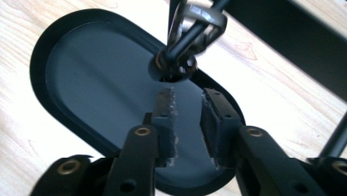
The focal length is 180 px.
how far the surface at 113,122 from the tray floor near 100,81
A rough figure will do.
60 mm.

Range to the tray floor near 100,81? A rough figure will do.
251 mm.

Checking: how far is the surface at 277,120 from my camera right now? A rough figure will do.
263 mm.

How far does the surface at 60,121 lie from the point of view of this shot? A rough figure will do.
242 mm.

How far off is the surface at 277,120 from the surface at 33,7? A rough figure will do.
390 mm.

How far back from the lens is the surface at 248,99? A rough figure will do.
264 mm.

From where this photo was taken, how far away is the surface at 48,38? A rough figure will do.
234 mm.

